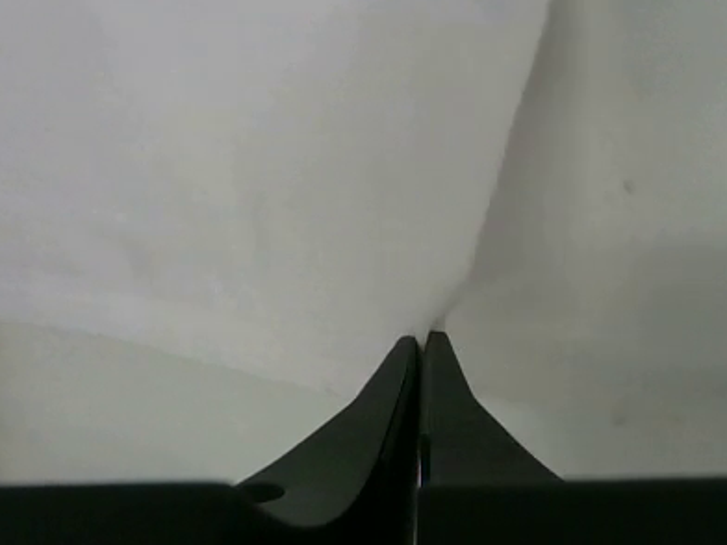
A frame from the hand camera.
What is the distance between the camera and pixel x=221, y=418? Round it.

around 29 centimeters

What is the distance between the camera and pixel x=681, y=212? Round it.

around 16 centimeters

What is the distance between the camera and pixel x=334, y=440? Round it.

around 9 centimeters

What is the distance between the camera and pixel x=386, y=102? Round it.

around 21 centimeters

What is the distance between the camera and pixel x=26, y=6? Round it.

around 32 centimeters

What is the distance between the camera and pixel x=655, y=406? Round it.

around 18 centimeters

